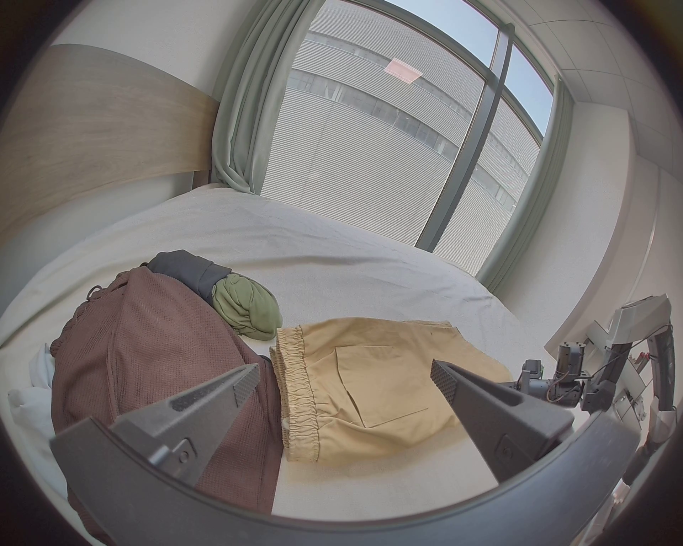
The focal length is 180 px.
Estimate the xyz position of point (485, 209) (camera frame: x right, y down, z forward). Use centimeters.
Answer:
(122.3, -54.4, 127.6)

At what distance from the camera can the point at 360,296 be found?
0.457 m

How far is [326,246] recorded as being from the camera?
0.659 m

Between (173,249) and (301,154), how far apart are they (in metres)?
0.961

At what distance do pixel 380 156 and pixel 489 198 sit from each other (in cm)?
102.1

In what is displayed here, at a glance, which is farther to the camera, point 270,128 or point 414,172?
point 414,172

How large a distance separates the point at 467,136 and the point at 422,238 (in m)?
0.913

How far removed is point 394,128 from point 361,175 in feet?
1.292

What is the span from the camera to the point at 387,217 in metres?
1.304

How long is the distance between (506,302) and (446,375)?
2.187m

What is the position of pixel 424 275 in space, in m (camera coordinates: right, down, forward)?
(0.372, 0.009, 0.787)

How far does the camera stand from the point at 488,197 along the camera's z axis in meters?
1.227

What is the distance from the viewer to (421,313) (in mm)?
492

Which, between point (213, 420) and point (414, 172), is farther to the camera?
point (414, 172)

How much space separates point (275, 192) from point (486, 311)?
1.345 metres

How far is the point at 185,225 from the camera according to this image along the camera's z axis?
16.64 inches

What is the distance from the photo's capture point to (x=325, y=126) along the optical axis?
930 mm

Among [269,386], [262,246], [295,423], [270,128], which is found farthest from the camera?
[270,128]

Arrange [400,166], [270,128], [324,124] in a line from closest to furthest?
[270,128], [324,124], [400,166]

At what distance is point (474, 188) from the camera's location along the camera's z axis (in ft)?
3.877

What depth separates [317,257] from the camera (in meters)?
0.542

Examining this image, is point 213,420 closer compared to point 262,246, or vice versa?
point 213,420

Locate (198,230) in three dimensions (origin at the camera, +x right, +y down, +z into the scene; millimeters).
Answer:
(-404, -121, 430)
